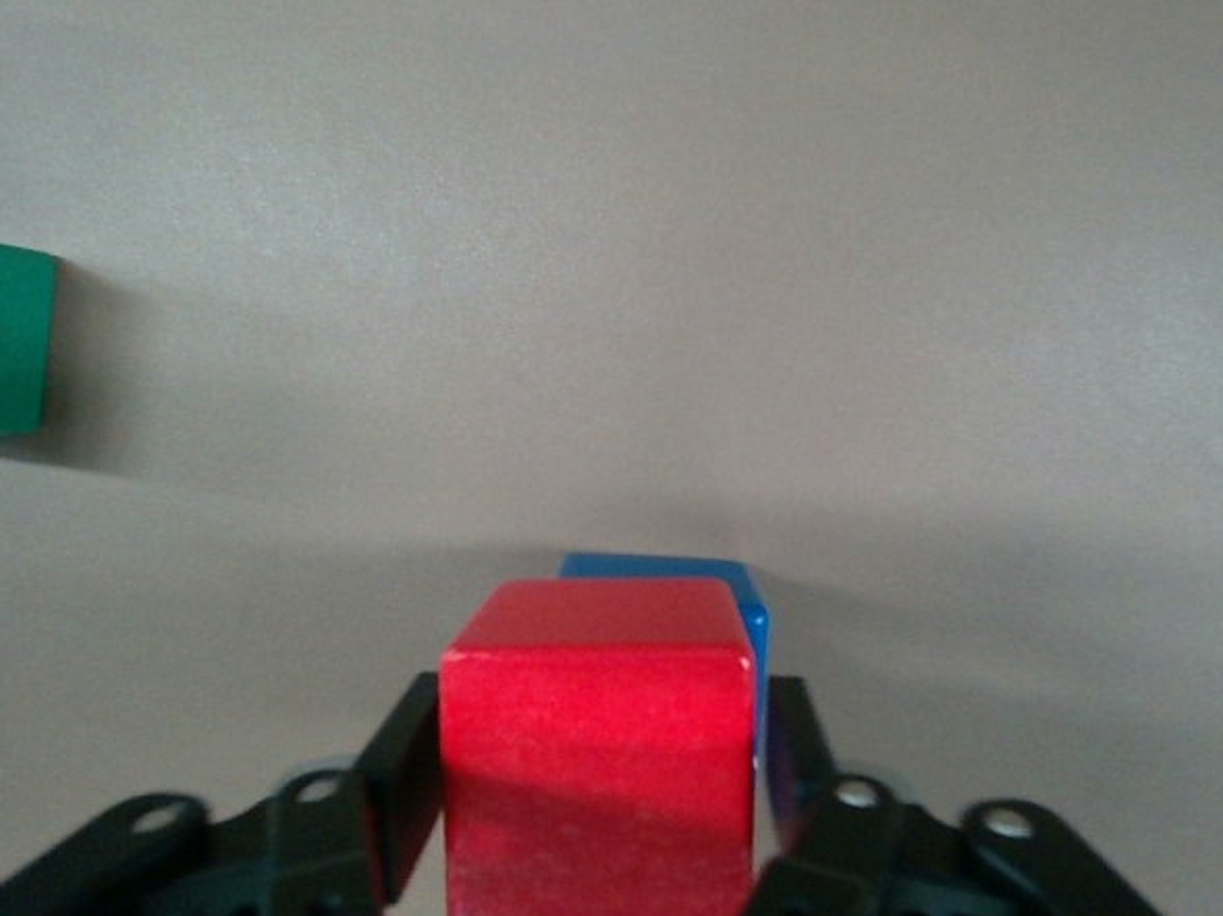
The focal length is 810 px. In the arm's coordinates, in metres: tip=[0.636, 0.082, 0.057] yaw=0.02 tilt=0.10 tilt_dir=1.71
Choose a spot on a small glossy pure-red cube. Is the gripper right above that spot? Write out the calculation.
Small glossy pure-red cube: pixel (599, 744)
Going straight down, the gripper lands at: (616, 717)
Offset right in the image ~ 0.000 m
Offset up in the image ~ 0.010 m (measured parallel to the ground, though from here the point appears below the landing spot)
Image right, in the arm's axes = (cos(yaw), sin(yaw)) = (cos(0.02), sin(0.02)) = (1.000, 0.020)
Image up, in the arm's axes = (-sin(yaw), cos(yaw)) = (-0.020, 1.000)
Move = offset right * image right + offset up * image up = 0.000 * (1.000, 0.020) + 0.010 * (-0.020, 1.000) = (0.000, 0.010) m
Goal = tip + move = (0.636, 0.082) + (0.000, 0.010) = (0.636, 0.092) m
Distance to move = sqrt(0.000**2 + 0.010**2) = 0.010 m
Lined up (within 0.02 m)? 0.010 < 0.02, so yes
